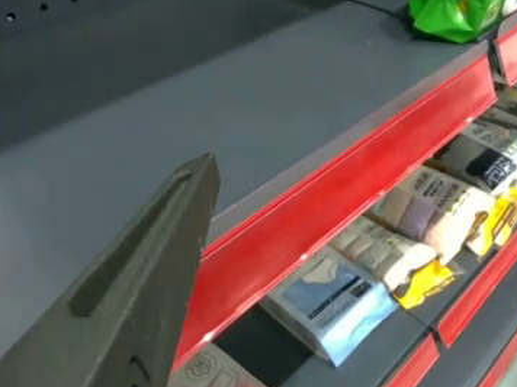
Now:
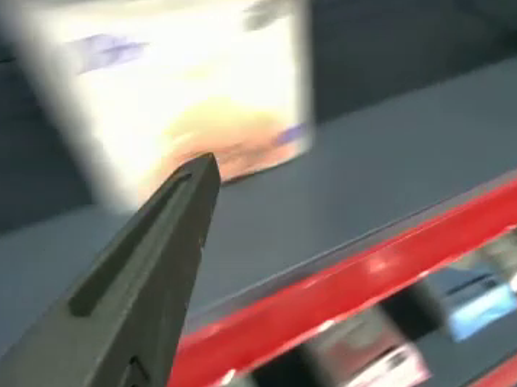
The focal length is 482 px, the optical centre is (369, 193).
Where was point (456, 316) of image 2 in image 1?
[330, 337]
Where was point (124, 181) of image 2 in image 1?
out of view
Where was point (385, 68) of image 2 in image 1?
[141, 52]
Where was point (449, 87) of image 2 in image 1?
[229, 62]
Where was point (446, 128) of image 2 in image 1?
[222, 116]
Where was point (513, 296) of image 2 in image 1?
[389, 296]
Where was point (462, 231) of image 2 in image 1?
[258, 260]
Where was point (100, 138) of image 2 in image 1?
out of view
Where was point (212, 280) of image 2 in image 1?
out of view
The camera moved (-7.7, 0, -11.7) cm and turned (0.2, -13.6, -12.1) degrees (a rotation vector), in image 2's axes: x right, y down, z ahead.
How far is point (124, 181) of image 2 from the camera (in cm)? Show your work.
Match in image 1: out of view, so can't triangulate
Estimated depth ≈ 35.5 cm
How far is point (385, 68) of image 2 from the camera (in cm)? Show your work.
Match in image 1: (141, 52)
Lens distortion: small
Without the rotation = (141, 52) rotated by (-0.2, 13.6, 12.1) degrees = (299, 34)
Parallax in x = 299 - 385 = -86 px
Pixels from centre = 299 - 369 = -70 px
Depth = (focal length · move right - pixels from centre · move ahead) / parallax = (482 · (-7.7) - (-70) · (-11.7)) / (-86) = (-3711.4 - 819) / (-86) = -4530.4 / (-86) = 52.7 cm
